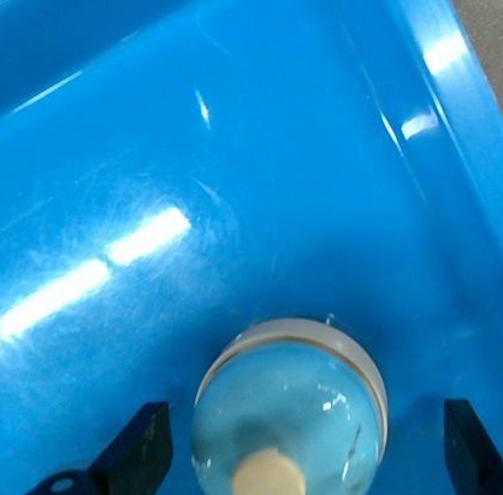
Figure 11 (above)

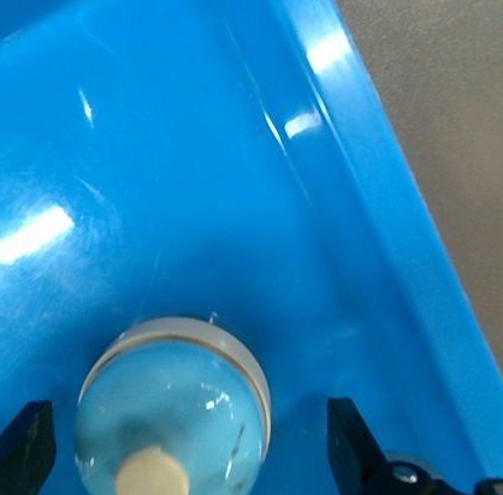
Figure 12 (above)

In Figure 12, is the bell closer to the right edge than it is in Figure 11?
no
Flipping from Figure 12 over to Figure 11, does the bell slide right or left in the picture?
right
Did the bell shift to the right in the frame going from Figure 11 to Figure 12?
no
